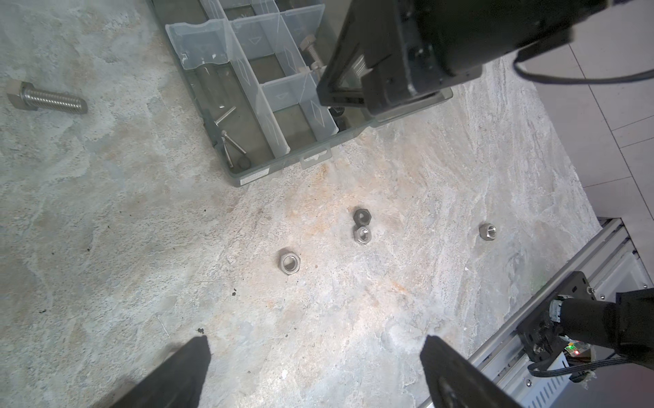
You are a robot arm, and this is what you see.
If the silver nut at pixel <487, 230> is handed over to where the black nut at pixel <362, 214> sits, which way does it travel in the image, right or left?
Left
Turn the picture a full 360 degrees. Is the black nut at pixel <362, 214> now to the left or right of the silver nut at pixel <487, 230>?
Left
